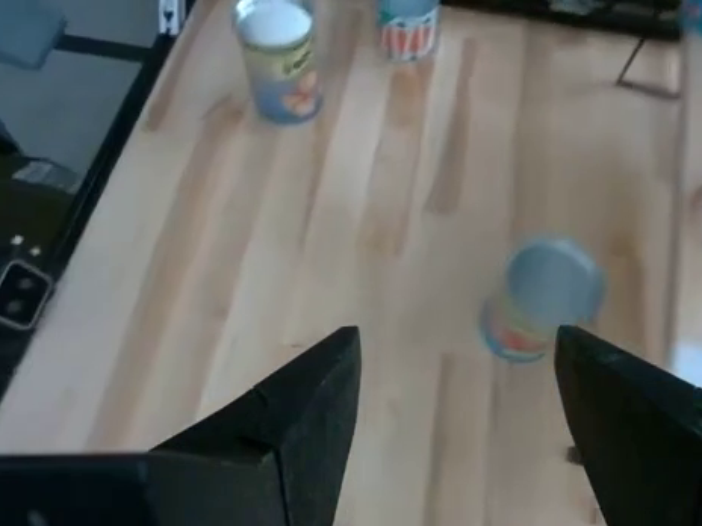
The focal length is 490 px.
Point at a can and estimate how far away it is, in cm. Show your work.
Pixel: (283, 83)
Edge pixels: (245, 64), (313, 56)
Size in the image = √((313 - 245)² + (64 - 56)²) = 68 px
Physical size ≈ 5.9 cm
Depth = focal length × physical size / size in the image = 490 × 5.9 / 68 = 42.5 cm
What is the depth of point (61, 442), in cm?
35.1
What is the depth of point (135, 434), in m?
0.357
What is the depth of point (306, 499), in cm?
7.1
